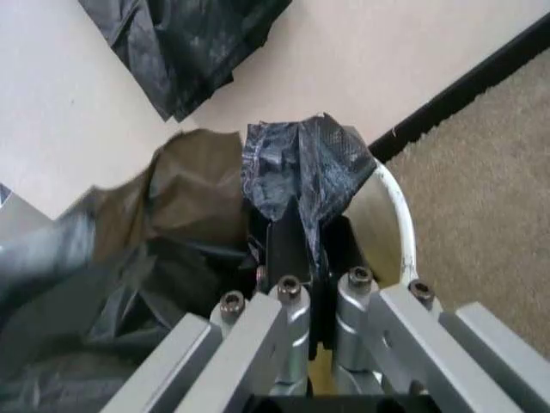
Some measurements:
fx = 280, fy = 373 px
From the viewpoint of this photo, pixel (398, 95) is 56.2 centimetres away.
Looking through the camera, pixel (241, 70) is about 52.7 centimetres away.
Depth-wise, of pixel (502, 223) and pixel (44, 114), the nearer is pixel (502, 223).
The depth of pixel (369, 93) is 55.7 centimetres.
The depth at pixel (354, 343) is 9.2 centimetres.
The estimated depth of pixel (357, 35) from the camera is 49.9 centimetres.
The distance separating pixel (369, 93) and pixel (354, 343) is roughly 53.3 centimetres.
